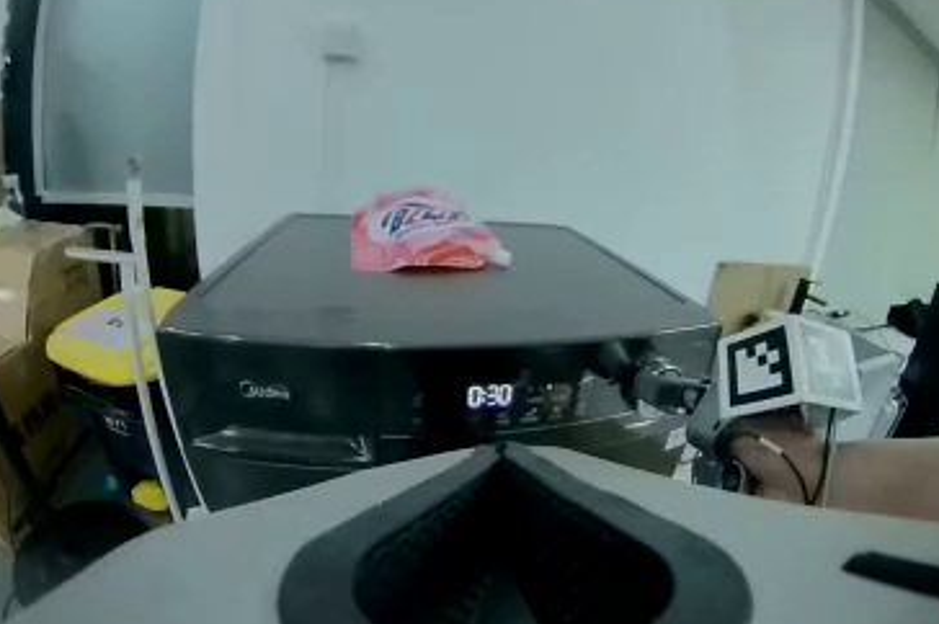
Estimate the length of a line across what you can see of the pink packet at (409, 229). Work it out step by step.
Actual size ≈ 19.6 cm
Edges: (352, 229), (486, 229)
Size in the image = 486 − 352 = 134 px
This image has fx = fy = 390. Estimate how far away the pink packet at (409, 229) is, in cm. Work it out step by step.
Distance = focal length × actual size / size in the image = 390 × 19.6 / 134 = 57.0 cm
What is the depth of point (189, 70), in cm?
102.5
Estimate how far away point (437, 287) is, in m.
0.439
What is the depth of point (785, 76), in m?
1.199
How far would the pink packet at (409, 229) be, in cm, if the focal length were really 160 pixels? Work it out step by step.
Distance = focal length × actual size / size in the image = 160 × 19.6 / 134 = 23.4 cm
